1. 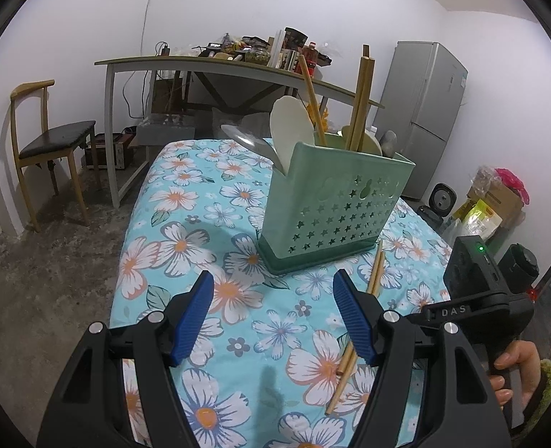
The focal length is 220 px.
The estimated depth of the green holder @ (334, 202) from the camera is 21.1 cm.
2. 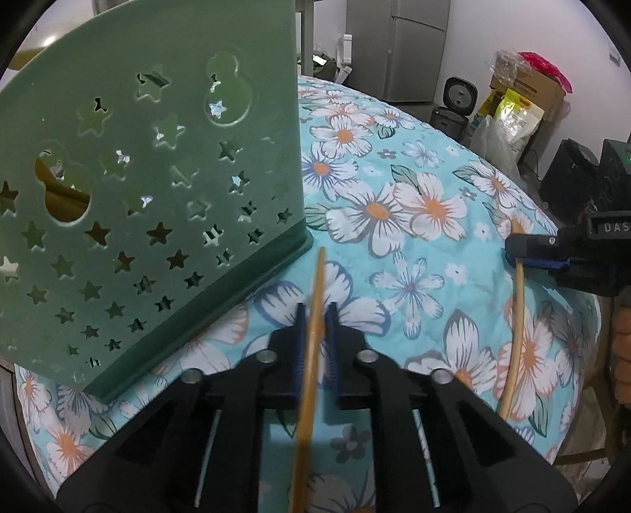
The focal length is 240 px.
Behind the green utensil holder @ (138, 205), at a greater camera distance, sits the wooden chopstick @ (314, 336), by 4.8 cm.
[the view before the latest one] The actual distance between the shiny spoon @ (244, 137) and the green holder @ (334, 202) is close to 10.6 cm.
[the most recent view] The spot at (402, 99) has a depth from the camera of 159.1 cm.
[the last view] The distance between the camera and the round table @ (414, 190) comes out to 17.8 cm.
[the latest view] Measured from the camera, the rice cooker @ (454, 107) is 125.8 cm away.
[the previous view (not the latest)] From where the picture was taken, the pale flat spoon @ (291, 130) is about 17.5 cm away.
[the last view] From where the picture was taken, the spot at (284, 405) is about 6.8 cm away.
